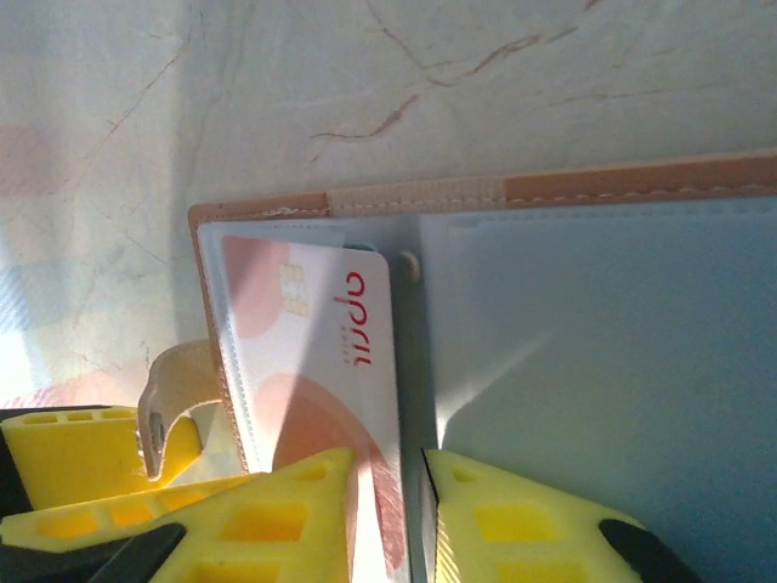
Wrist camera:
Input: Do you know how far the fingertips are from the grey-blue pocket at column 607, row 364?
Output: 0.05 m
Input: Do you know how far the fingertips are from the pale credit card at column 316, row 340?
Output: 0.03 m
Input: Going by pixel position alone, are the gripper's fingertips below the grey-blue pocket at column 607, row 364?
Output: yes
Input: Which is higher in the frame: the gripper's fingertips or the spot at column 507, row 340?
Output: the spot at column 507, row 340
